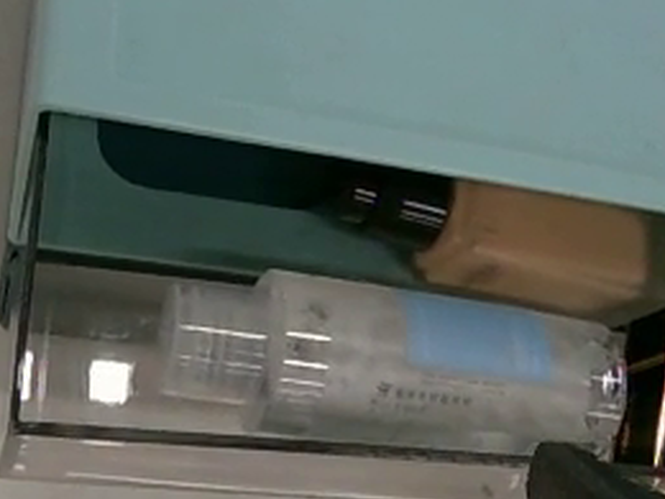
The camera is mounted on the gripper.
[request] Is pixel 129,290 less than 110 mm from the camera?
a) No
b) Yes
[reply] a
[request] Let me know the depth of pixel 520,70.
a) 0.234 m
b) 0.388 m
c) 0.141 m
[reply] a
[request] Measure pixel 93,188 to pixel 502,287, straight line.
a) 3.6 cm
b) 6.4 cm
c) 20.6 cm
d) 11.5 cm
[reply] d
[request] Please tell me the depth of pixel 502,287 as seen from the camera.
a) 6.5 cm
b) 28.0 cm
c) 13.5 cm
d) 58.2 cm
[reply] b
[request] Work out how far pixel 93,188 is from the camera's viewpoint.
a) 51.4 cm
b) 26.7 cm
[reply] b
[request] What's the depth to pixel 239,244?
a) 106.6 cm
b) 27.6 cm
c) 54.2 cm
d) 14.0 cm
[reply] b
